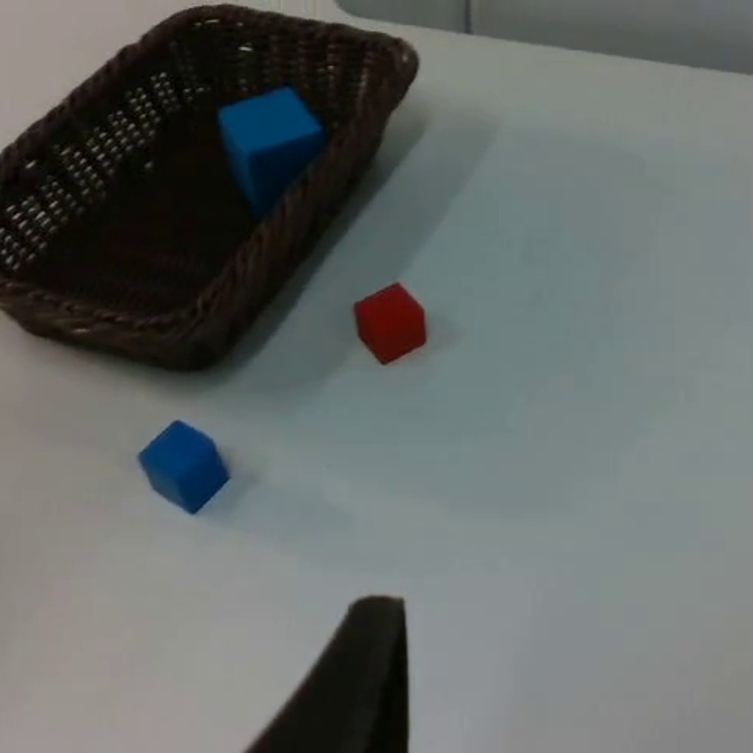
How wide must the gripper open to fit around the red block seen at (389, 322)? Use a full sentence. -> In reality, the red block seen at (389, 322) is 0.041 metres wide.
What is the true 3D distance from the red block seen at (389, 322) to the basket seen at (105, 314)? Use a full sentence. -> Going straight from the red block seen at (389, 322) to the basket seen at (105, 314) covers 0.144 metres.
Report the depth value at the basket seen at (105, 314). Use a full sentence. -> Seen from the camera, the basket seen at (105, 314) lies at a depth of 0.481 metres.
